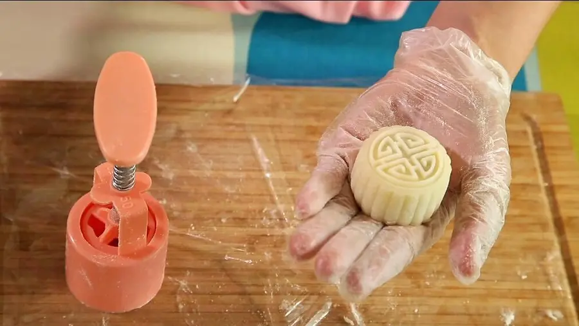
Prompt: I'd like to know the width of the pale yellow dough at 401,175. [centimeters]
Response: 4.8

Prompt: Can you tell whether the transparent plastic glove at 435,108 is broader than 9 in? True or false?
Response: False

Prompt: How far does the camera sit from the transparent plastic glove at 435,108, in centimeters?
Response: 54.2

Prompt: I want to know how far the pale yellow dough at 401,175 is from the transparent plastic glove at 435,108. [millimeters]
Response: 71

